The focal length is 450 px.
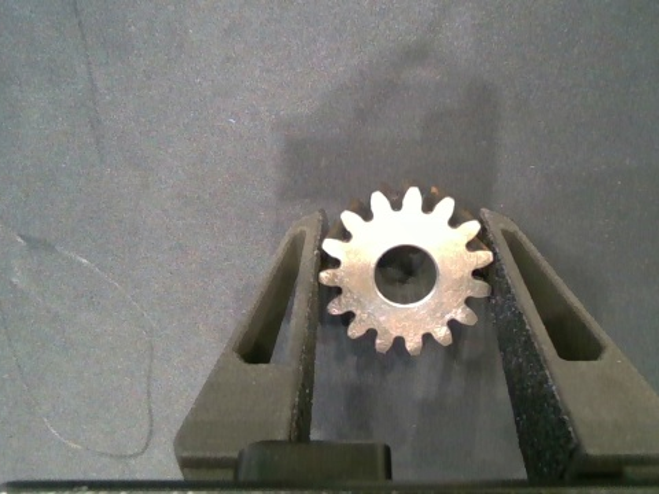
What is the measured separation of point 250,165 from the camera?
128 millimetres

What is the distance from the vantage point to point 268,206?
13.0 cm

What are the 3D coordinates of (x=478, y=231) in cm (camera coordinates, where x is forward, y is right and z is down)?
(11.9, 4.0, -0.4)

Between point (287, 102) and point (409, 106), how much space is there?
33mm

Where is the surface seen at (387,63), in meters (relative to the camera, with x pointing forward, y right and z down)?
(0.117, 0.015, -0.048)

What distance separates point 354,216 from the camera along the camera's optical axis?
0.113m

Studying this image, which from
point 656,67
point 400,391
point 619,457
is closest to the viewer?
point 619,457

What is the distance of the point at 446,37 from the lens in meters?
0.113

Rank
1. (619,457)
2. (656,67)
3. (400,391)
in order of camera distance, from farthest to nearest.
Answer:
(400,391) > (656,67) > (619,457)

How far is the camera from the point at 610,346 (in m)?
0.074

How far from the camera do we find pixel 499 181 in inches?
4.71

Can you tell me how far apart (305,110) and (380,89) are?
0.83 inches

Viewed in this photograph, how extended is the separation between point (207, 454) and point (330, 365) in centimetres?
7.9

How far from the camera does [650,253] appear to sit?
0.391 ft

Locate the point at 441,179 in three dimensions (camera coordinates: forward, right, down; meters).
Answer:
(0.121, 0.031, -0.019)

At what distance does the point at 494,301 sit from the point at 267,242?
66mm

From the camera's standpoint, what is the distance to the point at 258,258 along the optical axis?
135mm

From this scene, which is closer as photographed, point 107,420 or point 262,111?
point 262,111

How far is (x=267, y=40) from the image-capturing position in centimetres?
12.0

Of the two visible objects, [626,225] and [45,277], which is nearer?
[626,225]

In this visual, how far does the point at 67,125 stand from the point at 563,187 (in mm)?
141

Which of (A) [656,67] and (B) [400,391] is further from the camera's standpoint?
(B) [400,391]

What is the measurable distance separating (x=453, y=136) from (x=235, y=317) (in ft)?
0.277
